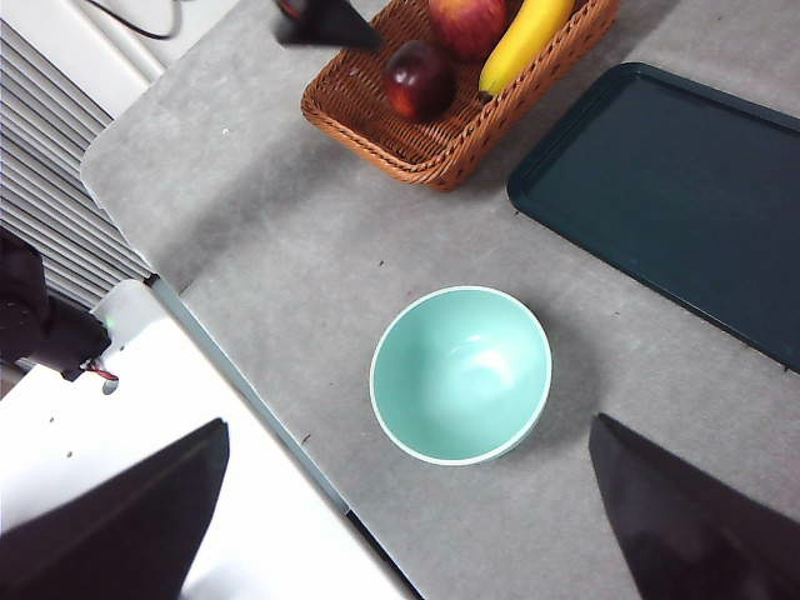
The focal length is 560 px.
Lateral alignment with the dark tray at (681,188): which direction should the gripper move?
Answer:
right
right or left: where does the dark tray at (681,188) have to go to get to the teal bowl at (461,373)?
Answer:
left
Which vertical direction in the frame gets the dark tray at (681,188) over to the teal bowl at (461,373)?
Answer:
down
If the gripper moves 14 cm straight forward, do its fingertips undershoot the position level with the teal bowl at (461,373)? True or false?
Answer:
true
